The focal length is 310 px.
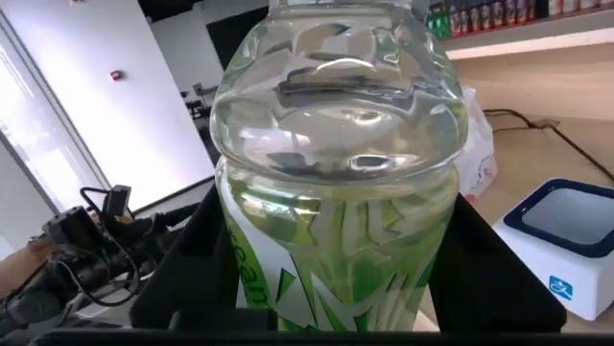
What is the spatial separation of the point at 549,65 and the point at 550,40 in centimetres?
9.8

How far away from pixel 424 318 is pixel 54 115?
3.081 m

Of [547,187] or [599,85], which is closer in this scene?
[547,187]

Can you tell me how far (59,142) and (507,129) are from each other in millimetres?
3068

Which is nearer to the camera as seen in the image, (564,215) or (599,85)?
(564,215)

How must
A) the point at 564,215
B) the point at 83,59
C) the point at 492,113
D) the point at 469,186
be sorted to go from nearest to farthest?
the point at 564,215
the point at 469,186
the point at 492,113
the point at 83,59

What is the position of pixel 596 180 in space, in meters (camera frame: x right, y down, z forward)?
(0.388, 0.008, 0.415)

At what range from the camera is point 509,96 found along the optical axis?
0.654 metres

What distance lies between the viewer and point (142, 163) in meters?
2.827

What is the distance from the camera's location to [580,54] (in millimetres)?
499

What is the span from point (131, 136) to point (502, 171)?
292.1 cm

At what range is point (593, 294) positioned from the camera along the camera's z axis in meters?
0.232

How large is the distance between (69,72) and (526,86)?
9.986ft

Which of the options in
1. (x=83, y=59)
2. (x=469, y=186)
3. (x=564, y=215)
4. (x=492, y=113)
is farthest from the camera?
(x=83, y=59)

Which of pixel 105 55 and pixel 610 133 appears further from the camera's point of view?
pixel 105 55

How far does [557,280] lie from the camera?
0.252m

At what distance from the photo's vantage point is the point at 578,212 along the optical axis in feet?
0.912

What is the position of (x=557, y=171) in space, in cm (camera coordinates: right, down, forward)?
(36.9, -0.4, 45.4)

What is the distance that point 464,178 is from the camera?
1.489 feet

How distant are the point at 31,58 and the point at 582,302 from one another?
10.805 ft

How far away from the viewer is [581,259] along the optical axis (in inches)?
9.33

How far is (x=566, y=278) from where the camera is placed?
245mm

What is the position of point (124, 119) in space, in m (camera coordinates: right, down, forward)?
(-1.564, -0.468, 2.699)
